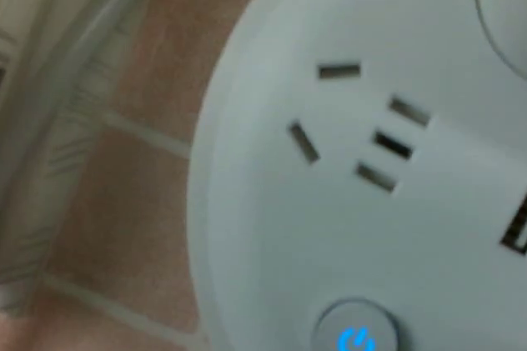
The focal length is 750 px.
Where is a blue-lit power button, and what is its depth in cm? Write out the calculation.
Position in the image: (353, 341)
Opposite edges: (312, 342), (398, 342)
Apparent size = 398 - 312 = 86 px
Physical size ≈ 1.6 cm
Depth = focal length · physical size / apparent size = 750 · 1.6 / 86 = 14.0 cm
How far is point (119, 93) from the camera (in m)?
0.172
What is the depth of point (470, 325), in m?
0.141
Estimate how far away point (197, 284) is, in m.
0.147
